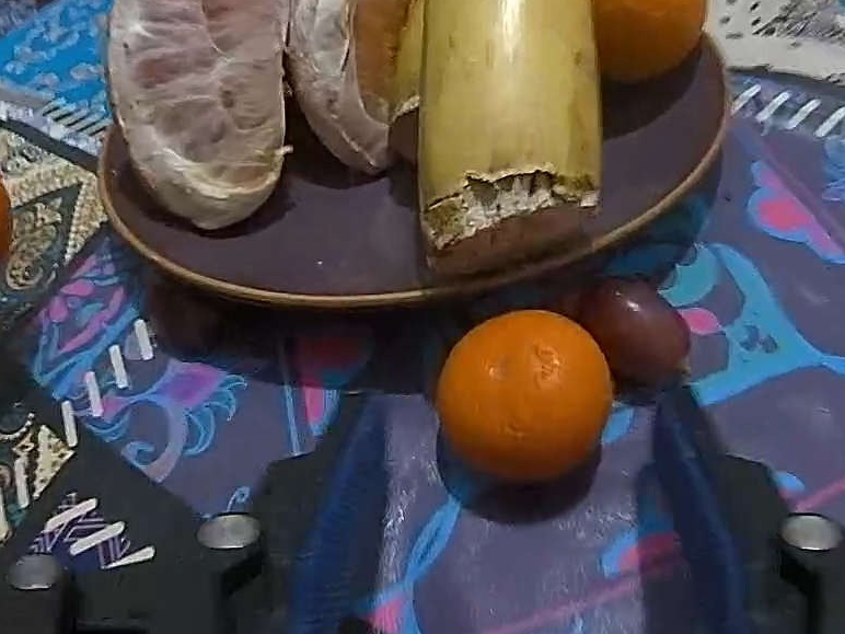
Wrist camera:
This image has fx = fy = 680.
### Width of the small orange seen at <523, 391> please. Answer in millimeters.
31

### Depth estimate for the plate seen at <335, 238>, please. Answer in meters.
0.167

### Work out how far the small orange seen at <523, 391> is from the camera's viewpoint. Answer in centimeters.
11.7

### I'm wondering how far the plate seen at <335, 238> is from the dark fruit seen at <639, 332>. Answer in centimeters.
7.9

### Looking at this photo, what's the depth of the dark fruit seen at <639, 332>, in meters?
0.138

